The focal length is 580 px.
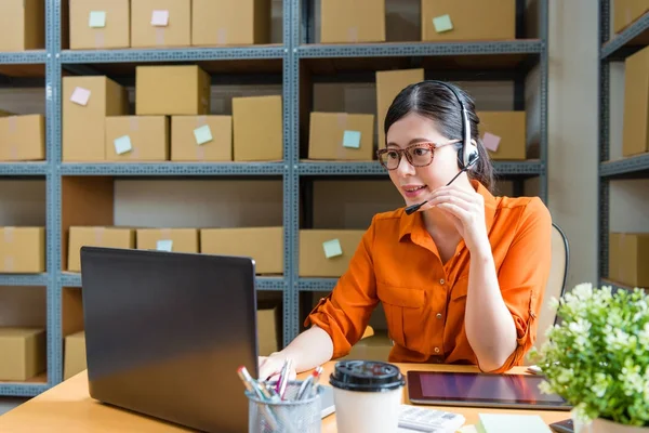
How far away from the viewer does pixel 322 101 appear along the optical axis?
9.01 feet

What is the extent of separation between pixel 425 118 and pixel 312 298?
1588 mm

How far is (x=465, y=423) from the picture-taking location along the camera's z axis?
84cm

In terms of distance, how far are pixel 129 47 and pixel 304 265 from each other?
115 centimetres

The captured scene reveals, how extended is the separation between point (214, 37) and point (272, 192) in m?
0.77

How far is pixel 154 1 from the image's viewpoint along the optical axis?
2.35 m

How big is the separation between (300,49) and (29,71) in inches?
52.7

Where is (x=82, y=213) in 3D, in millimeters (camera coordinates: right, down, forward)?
(-1088, -12, 2617)

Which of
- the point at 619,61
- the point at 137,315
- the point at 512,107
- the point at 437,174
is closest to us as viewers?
the point at 137,315

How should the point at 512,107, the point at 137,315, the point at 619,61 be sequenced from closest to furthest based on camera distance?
1. the point at 137,315
2. the point at 619,61
3. the point at 512,107

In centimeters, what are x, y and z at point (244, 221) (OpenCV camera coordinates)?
(-38, 2, 279)

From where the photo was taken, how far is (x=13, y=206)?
2875 millimetres

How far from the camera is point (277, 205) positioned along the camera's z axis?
2.78 metres

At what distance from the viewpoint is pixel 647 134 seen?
1.82 metres

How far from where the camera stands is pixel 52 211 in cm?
246

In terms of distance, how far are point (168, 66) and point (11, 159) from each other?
80 centimetres

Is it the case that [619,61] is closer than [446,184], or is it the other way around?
[446,184]

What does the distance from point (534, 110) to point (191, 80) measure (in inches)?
55.3

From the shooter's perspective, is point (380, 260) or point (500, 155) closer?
point (380, 260)

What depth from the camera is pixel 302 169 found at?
7.61 feet

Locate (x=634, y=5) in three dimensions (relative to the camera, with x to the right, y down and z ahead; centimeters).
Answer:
(102, -69, 191)

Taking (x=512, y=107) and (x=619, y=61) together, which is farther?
(x=512, y=107)

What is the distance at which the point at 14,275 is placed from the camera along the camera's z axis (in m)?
2.45
